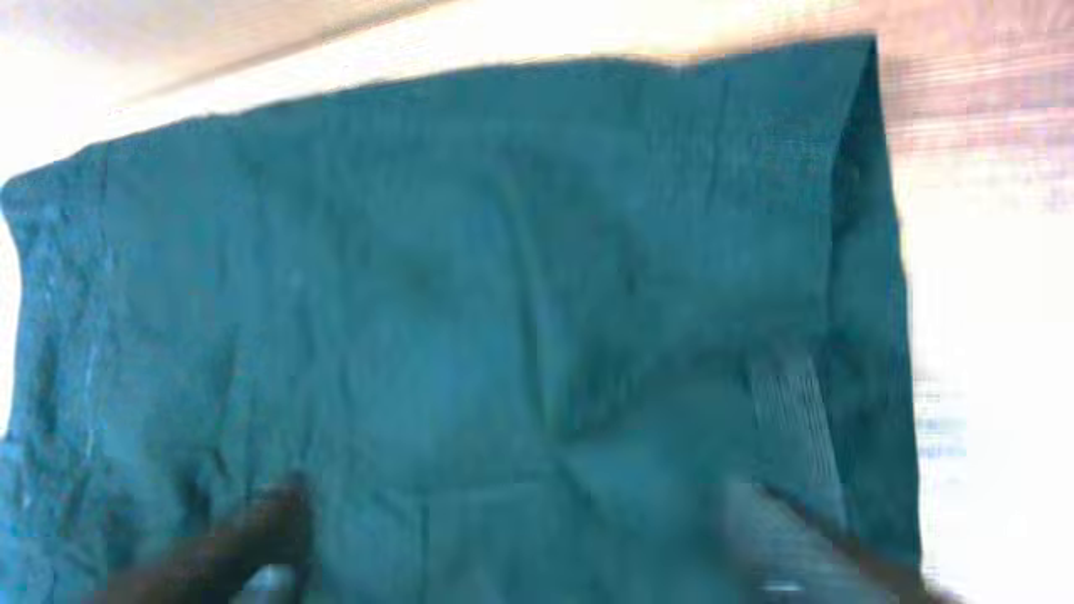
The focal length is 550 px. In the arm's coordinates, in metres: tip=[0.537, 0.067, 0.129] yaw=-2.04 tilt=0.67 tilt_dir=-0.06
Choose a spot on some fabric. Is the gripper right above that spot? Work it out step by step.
Fabric: at (467, 292)
Where the gripper would land: (632, 444)
Offset right in the image ≈ -0.074 m
Offset up in the image ≈ 0.066 m
Image right, in the arm's axes = (cos(yaw), sin(yaw)) = (cos(-2.04), sin(-2.04)) = (-0.452, -0.892)
Image up, in the arm's axes = (-sin(yaw), cos(yaw)) = (0.892, -0.452)
Move = offset right × image right + offset up × image up = -0.074 × (-0.452, -0.892) + 0.066 × (0.892, -0.452) = (0.092, 0.036) m
Goal = tip + move = (0.537, 0.067) + (0.092, 0.036) = (0.629, 0.103) m
Distance to move = √(0.092² + 0.036²) = 0.099 m
Lined up (within 0.02 m)? 0.099 ≥ 0.02, so no
